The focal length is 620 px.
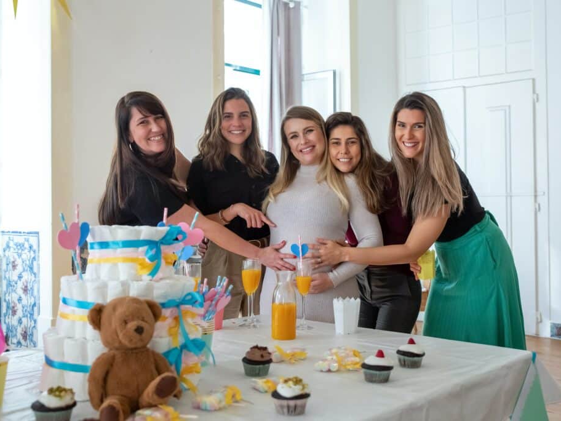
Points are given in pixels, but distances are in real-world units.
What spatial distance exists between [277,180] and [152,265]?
127 centimetres

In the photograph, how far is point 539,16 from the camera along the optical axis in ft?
17.0

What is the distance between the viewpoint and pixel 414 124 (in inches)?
87.3

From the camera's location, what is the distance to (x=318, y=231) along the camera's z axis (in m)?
2.23

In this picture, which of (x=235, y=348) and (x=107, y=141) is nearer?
(x=235, y=348)

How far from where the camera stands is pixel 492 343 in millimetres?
2159

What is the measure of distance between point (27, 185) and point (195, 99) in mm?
1222

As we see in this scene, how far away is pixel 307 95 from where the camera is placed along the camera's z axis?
593cm

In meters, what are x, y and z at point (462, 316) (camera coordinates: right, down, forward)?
(0.64, 0.37, 2.17)

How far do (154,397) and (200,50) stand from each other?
3.49m

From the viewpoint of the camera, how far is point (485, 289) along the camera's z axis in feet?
7.08

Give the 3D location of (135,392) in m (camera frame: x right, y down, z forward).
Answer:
(-0.24, 0.30, 1.04)

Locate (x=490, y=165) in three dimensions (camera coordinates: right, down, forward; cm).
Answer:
(187, -40, 550)

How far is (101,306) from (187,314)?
19cm

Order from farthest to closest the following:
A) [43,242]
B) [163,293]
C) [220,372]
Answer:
[43,242] → [220,372] → [163,293]

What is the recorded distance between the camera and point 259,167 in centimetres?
270

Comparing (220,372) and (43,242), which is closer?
(220,372)

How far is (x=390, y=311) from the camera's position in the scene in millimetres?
2308

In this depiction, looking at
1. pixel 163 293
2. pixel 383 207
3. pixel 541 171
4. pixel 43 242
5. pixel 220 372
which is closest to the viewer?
pixel 163 293

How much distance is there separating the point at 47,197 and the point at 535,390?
270 cm

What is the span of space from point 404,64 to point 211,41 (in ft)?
8.18

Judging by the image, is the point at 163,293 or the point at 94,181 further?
the point at 94,181

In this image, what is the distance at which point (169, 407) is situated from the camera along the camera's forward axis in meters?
1.04
